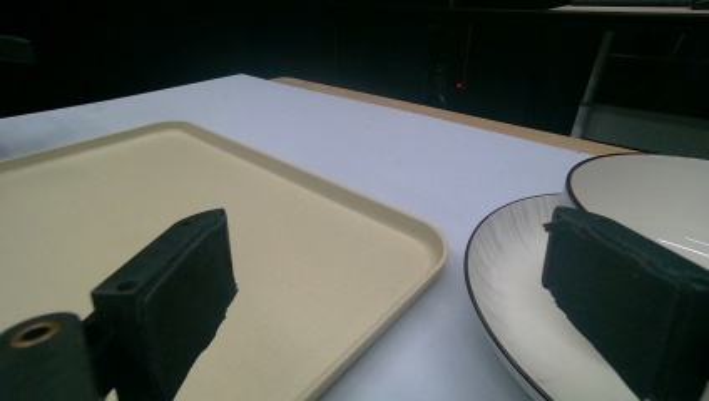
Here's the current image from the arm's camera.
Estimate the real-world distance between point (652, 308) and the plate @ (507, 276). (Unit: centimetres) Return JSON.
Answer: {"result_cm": 13.8}
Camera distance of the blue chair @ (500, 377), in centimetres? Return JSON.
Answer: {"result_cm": null}
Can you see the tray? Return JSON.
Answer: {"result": true}
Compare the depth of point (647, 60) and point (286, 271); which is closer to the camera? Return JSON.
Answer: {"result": "point (286, 271)"}
